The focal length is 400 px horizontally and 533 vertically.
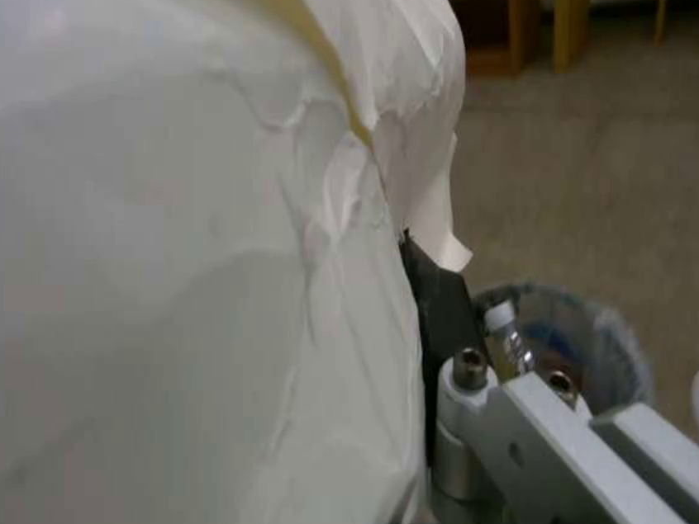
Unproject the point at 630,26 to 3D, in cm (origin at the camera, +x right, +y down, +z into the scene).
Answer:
(120.8, -75.9, 168.3)

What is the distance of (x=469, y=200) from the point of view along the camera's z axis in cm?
126.1

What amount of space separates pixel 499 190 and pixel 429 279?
121.9cm

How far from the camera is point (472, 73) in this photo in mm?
1785

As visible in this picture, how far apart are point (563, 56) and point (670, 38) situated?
38.1 cm

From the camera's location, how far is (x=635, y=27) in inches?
65.14

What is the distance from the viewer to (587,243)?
0.985 m

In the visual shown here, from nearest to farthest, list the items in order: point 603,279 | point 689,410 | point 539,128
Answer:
1. point 689,410
2. point 603,279
3. point 539,128

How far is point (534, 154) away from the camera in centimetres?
130.2

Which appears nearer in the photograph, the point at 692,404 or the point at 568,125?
the point at 692,404

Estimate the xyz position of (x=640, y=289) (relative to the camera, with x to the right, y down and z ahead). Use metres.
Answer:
(0.636, 0.045, 0.852)

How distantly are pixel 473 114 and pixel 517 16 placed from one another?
0.358 meters

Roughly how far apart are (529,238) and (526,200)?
142 millimetres

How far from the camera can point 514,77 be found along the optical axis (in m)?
1.723

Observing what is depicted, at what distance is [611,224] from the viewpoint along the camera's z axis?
999 mm

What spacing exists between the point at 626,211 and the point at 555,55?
0.815 meters

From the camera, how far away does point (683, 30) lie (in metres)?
1.503

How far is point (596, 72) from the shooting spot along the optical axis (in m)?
1.518

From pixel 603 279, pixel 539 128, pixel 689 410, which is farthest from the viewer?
pixel 539 128

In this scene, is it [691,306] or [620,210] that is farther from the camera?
[620,210]

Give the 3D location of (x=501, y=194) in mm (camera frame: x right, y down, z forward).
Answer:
(469, -156, 1227)

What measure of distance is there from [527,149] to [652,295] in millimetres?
607

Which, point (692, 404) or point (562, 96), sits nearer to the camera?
point (692, 404)
